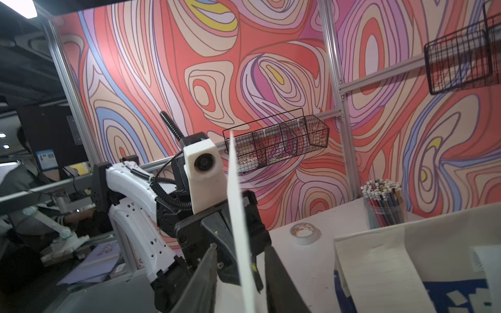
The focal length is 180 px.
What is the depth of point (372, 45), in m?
0.605
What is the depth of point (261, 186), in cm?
78.2
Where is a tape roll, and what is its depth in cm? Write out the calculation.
Pixel: (303, 232)
Endpoints: (299, 223), (311, 243)
Span in the image = √((311 - 299)² + (243 - 223)²) = 23 px
True span ≈ 8.5 cm
Distance from the camera = focal length × true span / span in the image = 180 × 8.5 / 23 = 66.5 cm
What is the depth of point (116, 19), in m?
0.638
